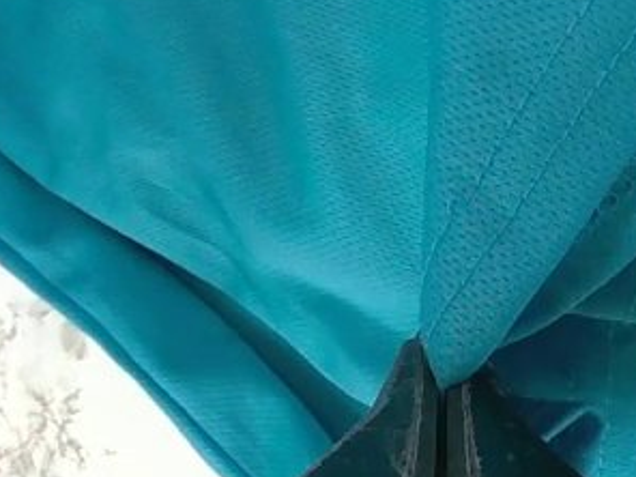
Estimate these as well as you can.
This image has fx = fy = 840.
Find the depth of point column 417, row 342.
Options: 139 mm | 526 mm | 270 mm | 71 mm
139 mm
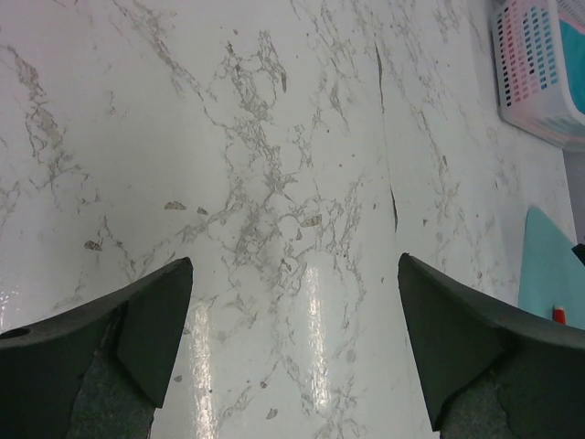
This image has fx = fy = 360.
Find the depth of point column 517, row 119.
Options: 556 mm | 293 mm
556 mm
